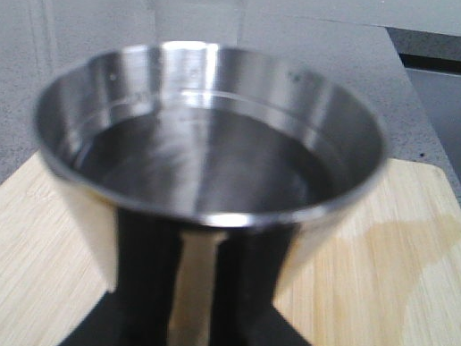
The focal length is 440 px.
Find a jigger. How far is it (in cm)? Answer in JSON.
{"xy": [206, 163], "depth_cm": 11.3}
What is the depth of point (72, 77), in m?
0.091
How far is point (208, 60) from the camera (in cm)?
10.7
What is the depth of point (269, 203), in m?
0.108
